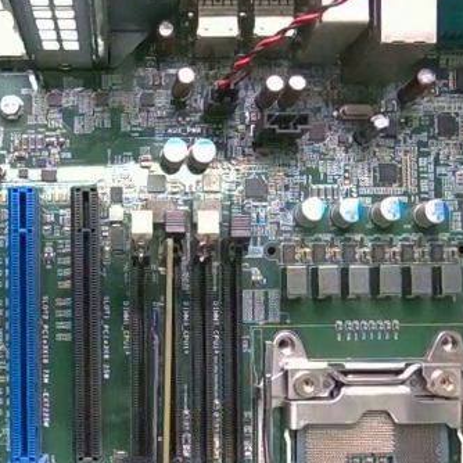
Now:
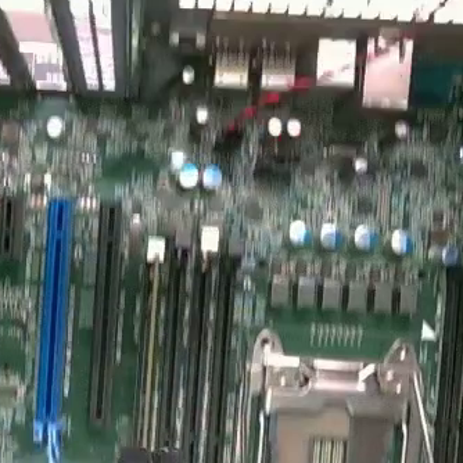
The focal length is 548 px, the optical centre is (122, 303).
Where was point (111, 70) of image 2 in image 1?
[72, 25]
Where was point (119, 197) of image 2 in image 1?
[94, 183]
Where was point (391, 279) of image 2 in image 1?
[427, 256]
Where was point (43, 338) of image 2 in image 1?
[13, 359]
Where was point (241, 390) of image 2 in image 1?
[260, 405]
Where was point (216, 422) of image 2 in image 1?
[233, 446]
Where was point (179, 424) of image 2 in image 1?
[187, 452]
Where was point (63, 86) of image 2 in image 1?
[16, 55]
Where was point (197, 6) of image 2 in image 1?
out of view
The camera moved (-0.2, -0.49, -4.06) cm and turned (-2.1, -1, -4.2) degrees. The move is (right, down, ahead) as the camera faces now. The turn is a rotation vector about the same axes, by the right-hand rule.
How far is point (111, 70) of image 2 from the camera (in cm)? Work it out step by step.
Same point in image 1: (72, 25)
Lens distortion: small
With the camera's turn undone = (72, 25) rotated by (2.1, 1, 4.2) degrees = (102, -3)
Parallax in y = -3 - 70 = -73 px
Pixels from centre = -3 - 303 = -306 px
Depth = (focal length × move down - pixels from centre × move ahead) / parallax = (548 × (-0.49) - (-306) × (-4.06)) / (-73) = (-268.52 - 1242.36) / (-73) = -1510.88 / (-73) = 20.7 cm
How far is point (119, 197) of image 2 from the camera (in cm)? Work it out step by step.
Same point in image 1: (94, 183)
Lens distortion: small
With the camera's turn undone = (94, 183) rotated by (2.1, 1, 4.2) degrees = (113, 160)
Parallax in y = 160 - 197 = -37 px
Pixels from centre = 160 - 303 = -143 px
Depth = (focal length × move down - pixels from centre × move ahead) / parallax = (548 × (-0.49) - (-143) × (-4.06)) / (-37) = (-268.52 - 580.58) / (-37) = -849.1 / (-37) = 22.9 cm
